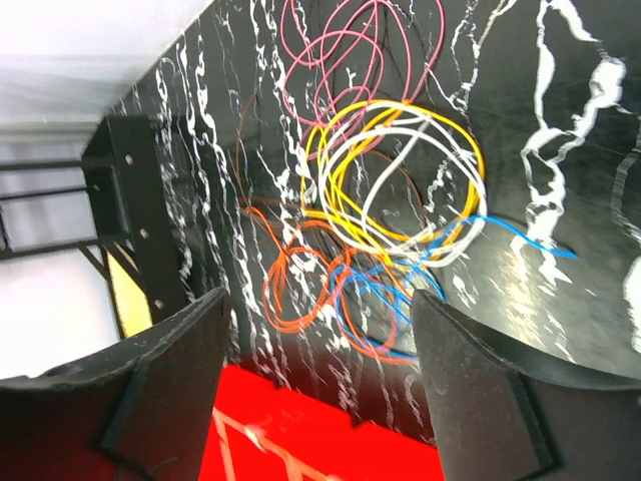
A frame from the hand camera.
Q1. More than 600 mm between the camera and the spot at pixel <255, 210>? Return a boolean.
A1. false

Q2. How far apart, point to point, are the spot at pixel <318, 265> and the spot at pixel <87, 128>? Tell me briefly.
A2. They're about 616 mm apart.

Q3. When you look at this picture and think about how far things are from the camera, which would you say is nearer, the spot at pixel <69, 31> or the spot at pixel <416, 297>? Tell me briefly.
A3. Should be the spot at pixel <416, 297>.

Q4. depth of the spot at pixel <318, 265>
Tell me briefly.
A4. Roughly 350 mm from the viewpoint.

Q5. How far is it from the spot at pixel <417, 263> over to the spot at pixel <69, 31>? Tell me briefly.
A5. About 416 mm.

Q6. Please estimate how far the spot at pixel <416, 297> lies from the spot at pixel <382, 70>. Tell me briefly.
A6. About 181 mm.

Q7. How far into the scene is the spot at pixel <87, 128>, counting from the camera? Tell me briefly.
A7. 720 mm from the camera.

